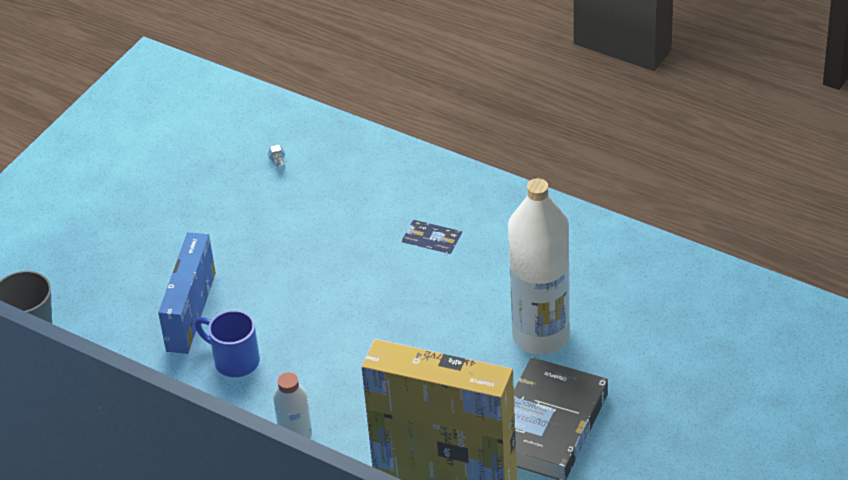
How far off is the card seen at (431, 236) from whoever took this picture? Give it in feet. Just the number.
11.6
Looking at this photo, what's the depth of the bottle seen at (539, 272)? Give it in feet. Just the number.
10.5
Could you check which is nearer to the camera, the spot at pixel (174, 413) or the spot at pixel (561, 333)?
spot at pixel (174, 413)
